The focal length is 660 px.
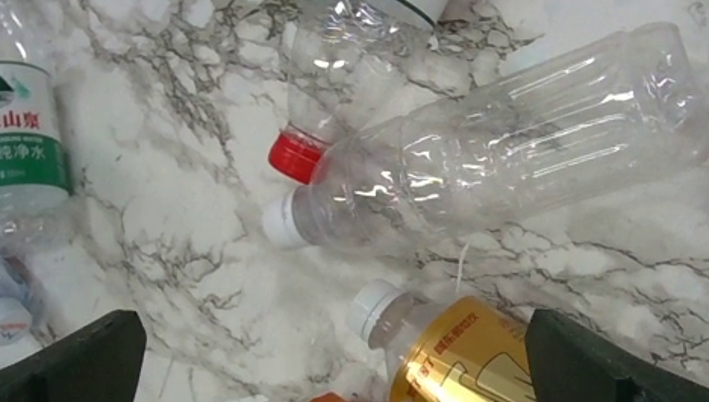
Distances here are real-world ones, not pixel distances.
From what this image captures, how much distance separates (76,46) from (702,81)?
1.390 feet

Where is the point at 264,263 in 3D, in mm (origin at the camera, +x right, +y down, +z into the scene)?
(-54, 38, 397)

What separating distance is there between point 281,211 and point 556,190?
13.9 centimetres

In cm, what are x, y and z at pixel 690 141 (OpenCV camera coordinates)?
(12.8, -2.2, 25.0)

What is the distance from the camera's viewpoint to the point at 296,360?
0.379 m

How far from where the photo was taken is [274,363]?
38.5 cm

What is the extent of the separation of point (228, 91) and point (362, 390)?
20.5 cm

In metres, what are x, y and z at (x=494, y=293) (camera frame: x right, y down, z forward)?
(0.070, 0.047, 0.327)

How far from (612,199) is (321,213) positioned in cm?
13.8

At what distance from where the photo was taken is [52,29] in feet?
1.693

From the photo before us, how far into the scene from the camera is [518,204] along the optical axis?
0.286m

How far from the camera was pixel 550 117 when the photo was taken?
0.861 feet

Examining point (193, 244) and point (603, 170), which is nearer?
point (603, 170)

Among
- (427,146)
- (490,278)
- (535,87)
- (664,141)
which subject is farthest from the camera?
(490,278)

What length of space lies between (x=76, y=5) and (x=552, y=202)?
0.397m

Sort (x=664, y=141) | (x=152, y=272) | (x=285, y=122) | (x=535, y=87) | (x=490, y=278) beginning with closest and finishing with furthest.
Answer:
(x=664, y=141) < (x=535, y=87) < (x=490, y=278) < (x=285, y=122) < (x=152, y=272)

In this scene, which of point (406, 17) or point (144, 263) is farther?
point (144, 263)

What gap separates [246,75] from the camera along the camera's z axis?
41.9cm

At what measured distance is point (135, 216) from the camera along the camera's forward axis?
0.453 metres

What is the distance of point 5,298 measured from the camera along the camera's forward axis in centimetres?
46.6

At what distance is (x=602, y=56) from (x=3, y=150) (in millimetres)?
379

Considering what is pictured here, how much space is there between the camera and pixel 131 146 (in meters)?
0.462

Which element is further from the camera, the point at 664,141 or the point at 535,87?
the point at 535,87
